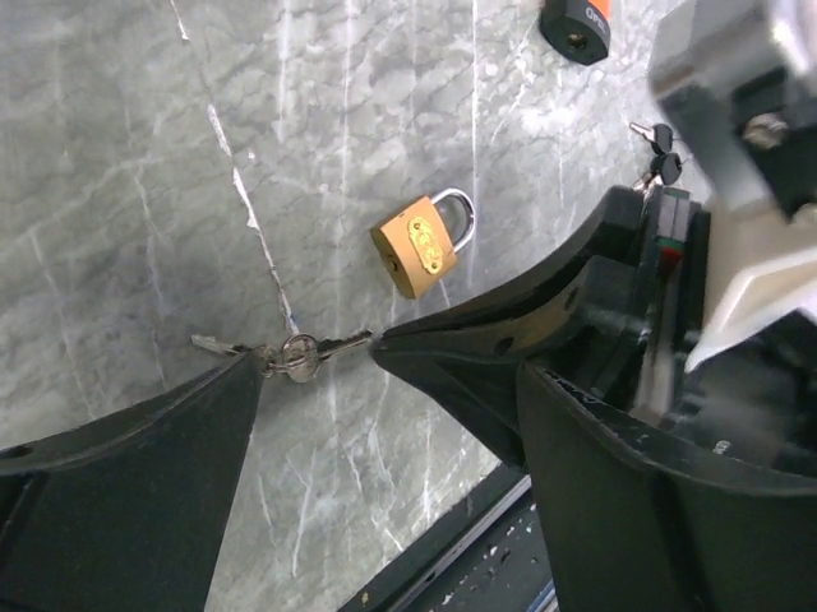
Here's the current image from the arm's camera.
Operator: If the key near column 659, row 134 were in the middle of the frame, which direction, left or right, would the camera turn to put the padlock near column 418, row 251 there instead?
Robot: Left
Operator: Which of the image's two halves, left or right, should you print if you want the key near column 659, row 134 out of the print?
Robot: Left
Operator: If a robot cleared objects in order of distance from the camera, nearest first, would the key near column 659, row 134 be cleared before the padlock near column 418, row 251?
Robot: No
